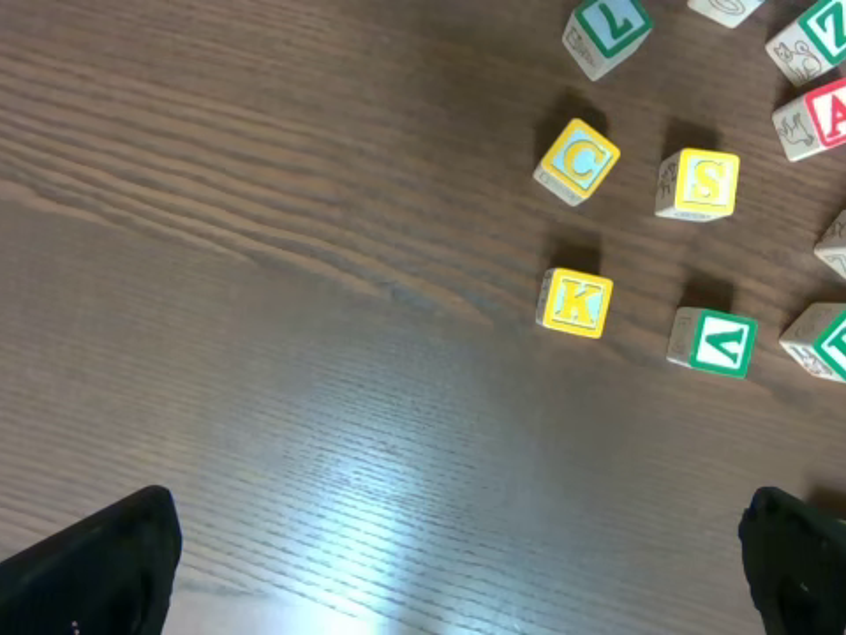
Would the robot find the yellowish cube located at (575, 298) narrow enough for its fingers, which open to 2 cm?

Nope.

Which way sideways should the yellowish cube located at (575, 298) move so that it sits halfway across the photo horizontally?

Left.

